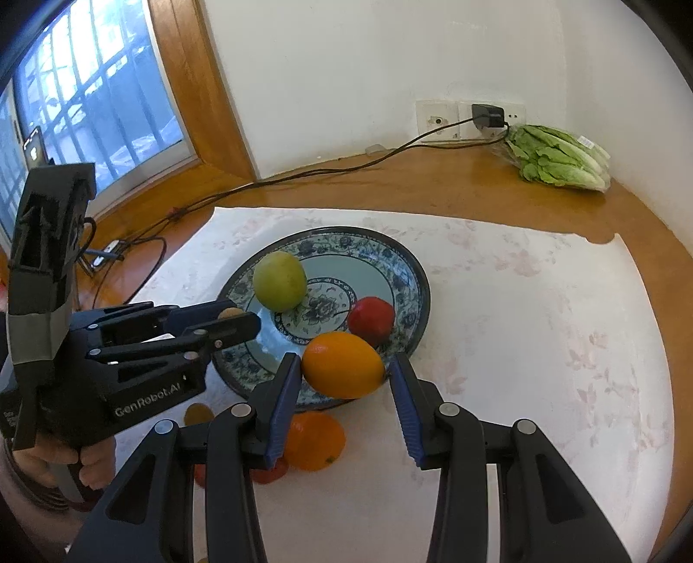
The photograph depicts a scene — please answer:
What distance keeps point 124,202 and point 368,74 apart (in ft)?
1.967

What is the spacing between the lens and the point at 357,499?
114 millimetres

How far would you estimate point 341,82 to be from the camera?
368mm

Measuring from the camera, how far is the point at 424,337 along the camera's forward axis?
0.588ft

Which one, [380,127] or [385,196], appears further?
[380,127]

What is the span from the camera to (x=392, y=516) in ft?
0.342

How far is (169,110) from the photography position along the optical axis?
1.645 ft

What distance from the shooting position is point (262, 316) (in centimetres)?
21.4

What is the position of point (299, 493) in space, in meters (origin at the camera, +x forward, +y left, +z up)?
(0.121, 0.027, -0.117)

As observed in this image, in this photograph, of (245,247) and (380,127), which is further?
(380,127)

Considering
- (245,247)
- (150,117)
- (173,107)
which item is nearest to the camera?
(245,247)

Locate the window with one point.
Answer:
(87,100)

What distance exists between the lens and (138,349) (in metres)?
0.095

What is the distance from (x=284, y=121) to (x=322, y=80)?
0.103 metres

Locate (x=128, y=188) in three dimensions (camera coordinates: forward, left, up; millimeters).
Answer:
(492, 582, 273)

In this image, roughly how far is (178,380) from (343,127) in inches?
19.23

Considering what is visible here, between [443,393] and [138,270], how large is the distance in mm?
477

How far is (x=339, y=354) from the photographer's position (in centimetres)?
11.2
